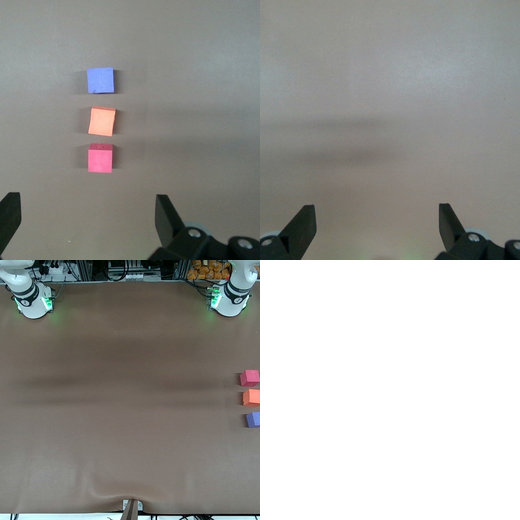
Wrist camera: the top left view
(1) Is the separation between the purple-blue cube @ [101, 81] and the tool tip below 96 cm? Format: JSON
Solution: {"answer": true}
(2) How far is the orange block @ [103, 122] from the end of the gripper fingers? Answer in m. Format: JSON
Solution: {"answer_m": 0.400}
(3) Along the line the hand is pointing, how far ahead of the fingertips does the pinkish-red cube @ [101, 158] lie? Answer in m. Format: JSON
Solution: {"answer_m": 0.406}
